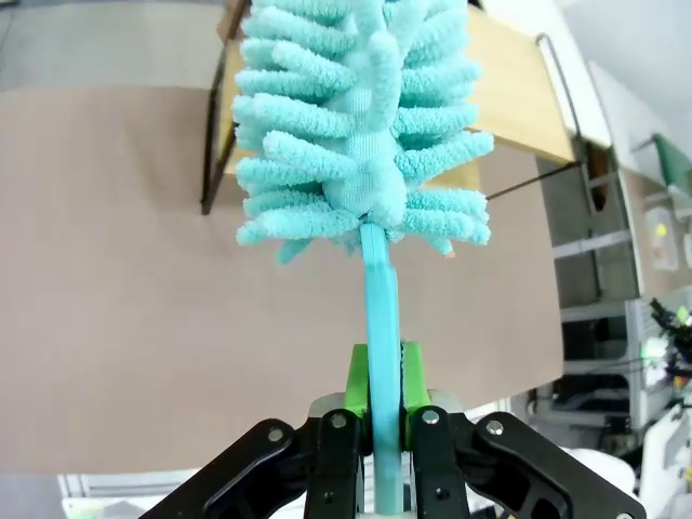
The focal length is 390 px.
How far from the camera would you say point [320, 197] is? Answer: 4.3 in
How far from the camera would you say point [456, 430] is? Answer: 3.9 in
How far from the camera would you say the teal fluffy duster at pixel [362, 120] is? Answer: 3.9 in
